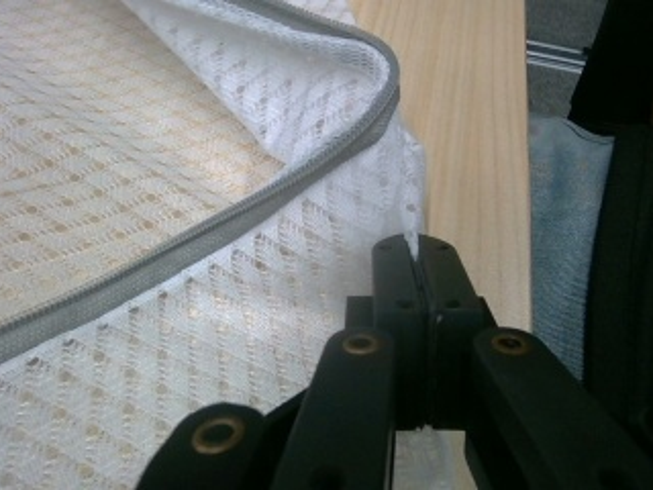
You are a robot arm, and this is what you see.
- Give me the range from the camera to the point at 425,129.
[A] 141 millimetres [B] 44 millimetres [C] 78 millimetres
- [A] 141 millimetres
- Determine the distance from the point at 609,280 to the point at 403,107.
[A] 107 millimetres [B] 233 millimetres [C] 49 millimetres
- [A] 107 millimetres
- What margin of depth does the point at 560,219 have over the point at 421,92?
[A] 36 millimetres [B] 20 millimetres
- [A] 36 millimetres
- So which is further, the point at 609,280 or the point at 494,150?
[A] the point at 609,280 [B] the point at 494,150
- [A] the point at 609,280
